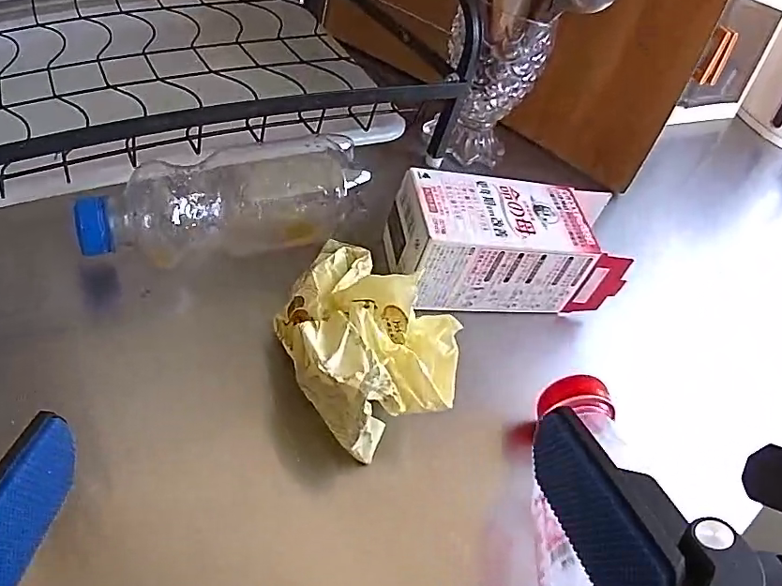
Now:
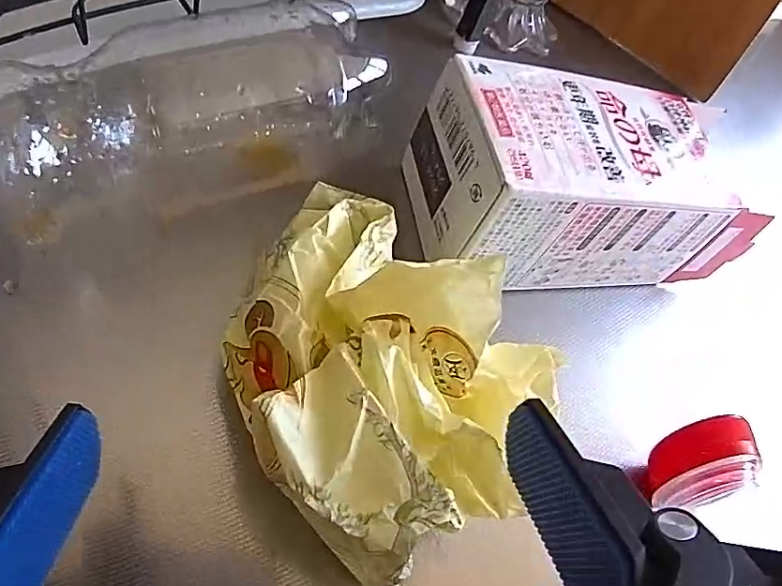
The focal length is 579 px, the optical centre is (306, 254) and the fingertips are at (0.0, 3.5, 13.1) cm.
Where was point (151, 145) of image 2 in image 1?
[236, 213]
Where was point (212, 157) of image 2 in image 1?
[268, 224]
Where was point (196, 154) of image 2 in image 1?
[260, 220]
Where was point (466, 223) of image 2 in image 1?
[412, 262]
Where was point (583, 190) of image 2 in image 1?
[478, 241]
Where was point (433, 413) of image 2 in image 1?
[383, 342]
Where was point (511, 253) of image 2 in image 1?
[441, 281]
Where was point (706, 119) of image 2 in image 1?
[594, 201]
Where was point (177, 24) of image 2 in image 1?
[251, 147]
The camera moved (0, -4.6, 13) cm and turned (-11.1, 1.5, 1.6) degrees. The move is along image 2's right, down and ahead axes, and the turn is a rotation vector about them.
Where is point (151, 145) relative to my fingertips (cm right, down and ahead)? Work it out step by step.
In image 1: (236, 213)
Lens distortion: too large to triangulate
Depth ~ 16.1 cm
Right of the camera ~ -4.5 cm
Down from the camera ~ -3.1 cm
Offset = (right, down, depth) - fingertips = (-4.5, -3.1, 16.1) - (0.0, 3.5, 13.1) = (-4.5, -6.6, 3.0) cm
Between the fingers? no
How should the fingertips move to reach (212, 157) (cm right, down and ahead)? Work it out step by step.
In image 1: (268, 224)
Lens distortion: small
Without the rotation = (268, 224) rotated by (11.1, -1.5, -1.6) degrees = (249, 110)
Parallax in y = 110 - 157 = -47 px
Pixels from centre = 110 - 254 = -144 px
Depth = (focal length * move down - pixels from centre * move ahead) / parallax = (579 * (-4.6) - (-144) * 13) / (-47) = (-2663.4 - (-1872)) / (-47) = -791.4 / (-47) = 16.8 cm
Right of the camera = (x - centre x) * depth / focal length = (212 - 306) * 16.8 / 579 = -2.7 cm
Down from the camera = (y - centre y) * depth / focal length = (157 - 254) * 16.8 / 579 = -2.8 cm
Offset = (right, down, depth) - fingertips = (-2.7, -2.8, 16.8) - (0.0, 3.5, 13.1) = (-2.7, -6.3, 3.7) cm
Between the fingers? no
